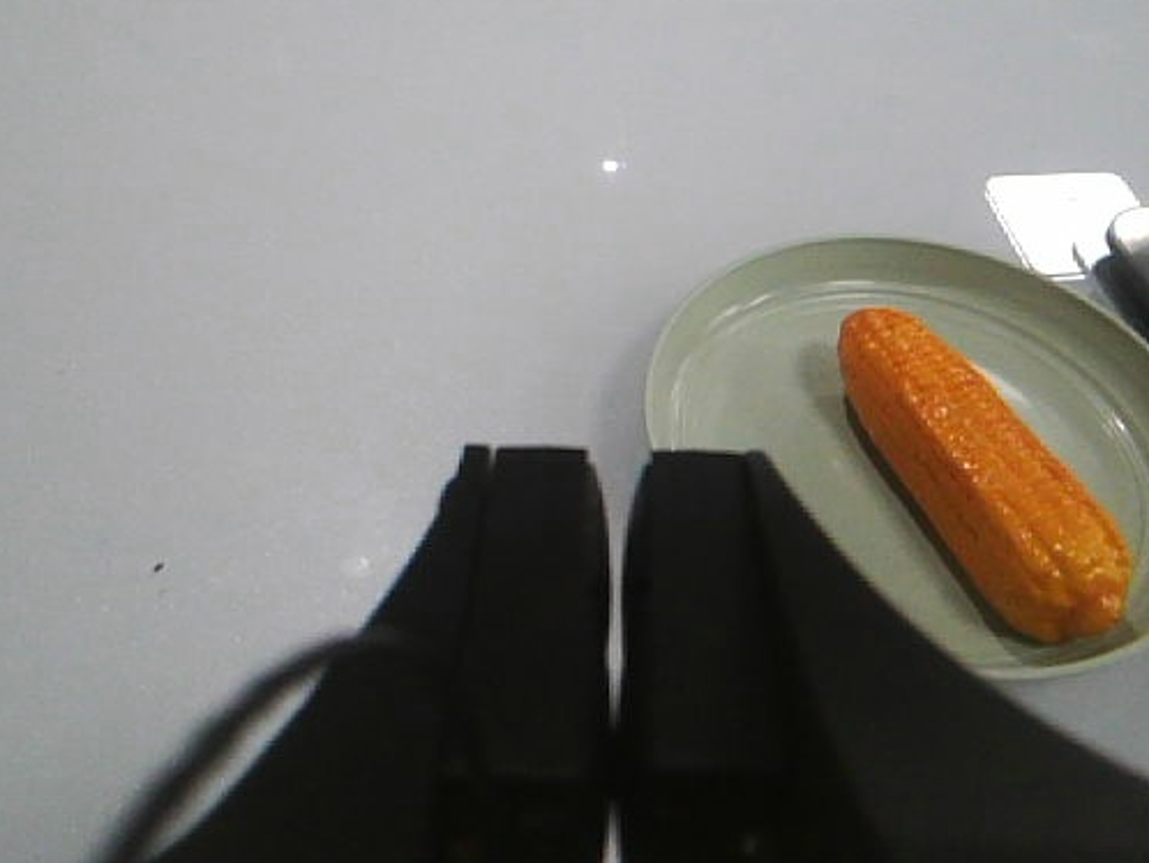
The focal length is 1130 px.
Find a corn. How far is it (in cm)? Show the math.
Pixel: (1009, 506)
Edges: (844, 322), (1108, 628)
Size in pixels = √((1108 − 844)² + (628 − 322)²) = 404 px
True size ≈ 13.2 cm
Distance from the camera = focal length × true size ÷ size in pixels = 1130 × 13.2 ÷ 404 = 36.9 cm
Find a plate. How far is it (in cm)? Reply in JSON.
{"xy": [741, 374], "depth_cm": 43.4}
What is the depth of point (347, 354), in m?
0.457
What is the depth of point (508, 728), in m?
0.076
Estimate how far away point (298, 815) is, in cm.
6.6
